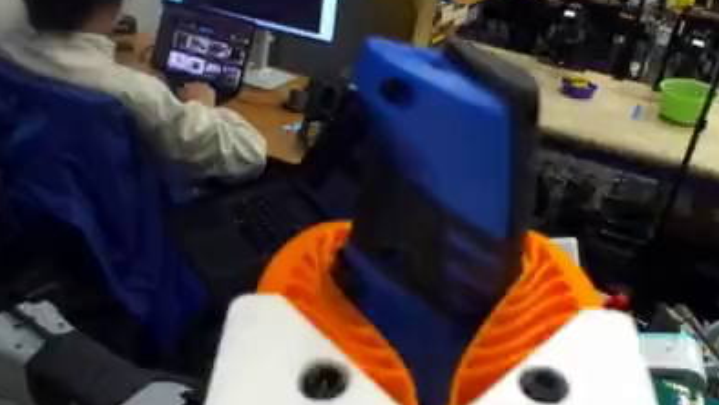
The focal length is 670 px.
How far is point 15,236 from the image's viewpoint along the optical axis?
1701mm

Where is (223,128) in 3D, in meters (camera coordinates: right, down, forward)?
(-0.289, -0.159, 1.462)

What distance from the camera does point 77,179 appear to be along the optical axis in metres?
1.53

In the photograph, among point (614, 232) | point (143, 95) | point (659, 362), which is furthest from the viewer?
point (614, 232)

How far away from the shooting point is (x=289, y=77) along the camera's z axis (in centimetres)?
226.7

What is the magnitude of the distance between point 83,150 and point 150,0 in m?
1.68

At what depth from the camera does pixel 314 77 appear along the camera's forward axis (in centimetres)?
233.6

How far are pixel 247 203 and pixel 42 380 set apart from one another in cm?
70.7

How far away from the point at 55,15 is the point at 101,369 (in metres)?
1.29

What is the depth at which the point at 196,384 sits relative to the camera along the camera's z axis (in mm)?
508

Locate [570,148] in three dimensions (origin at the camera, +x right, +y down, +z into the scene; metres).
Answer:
(0.707, -0.180, 2.192)

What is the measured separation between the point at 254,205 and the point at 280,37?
1245mm

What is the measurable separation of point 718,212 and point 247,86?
6.155ft

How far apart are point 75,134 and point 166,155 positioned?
7.47 inches

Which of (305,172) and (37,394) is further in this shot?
(305,172)

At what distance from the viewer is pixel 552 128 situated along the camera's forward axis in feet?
7.23

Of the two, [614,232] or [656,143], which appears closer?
[656,143]

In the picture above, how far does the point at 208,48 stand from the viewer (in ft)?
6.77

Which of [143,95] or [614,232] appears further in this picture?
[614,232]

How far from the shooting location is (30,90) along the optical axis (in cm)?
147.6

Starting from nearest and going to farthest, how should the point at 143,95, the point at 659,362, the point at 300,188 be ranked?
the point at 659,362
the point at 300,188
the point at 143,95

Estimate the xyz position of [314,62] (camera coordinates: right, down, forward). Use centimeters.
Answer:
(-14.9, -47.5, 229.5)

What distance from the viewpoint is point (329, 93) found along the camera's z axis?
70.04 inches
